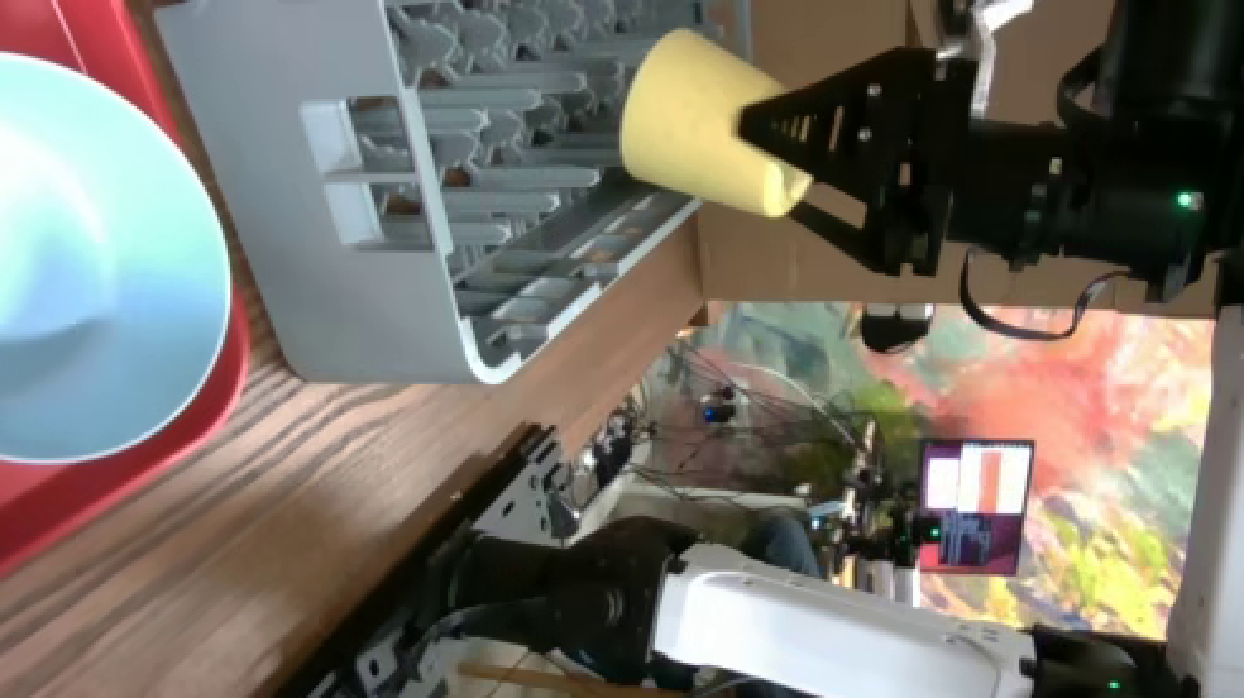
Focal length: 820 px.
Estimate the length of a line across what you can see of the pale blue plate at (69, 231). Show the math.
Actual size ≈ 12.0 cm
Edge pixels: (72, 72), (72, 461)
Apparent size = 461 - 72 = 389 px
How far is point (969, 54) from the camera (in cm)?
37.2
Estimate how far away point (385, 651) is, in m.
0.441
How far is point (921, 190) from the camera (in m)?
0.355
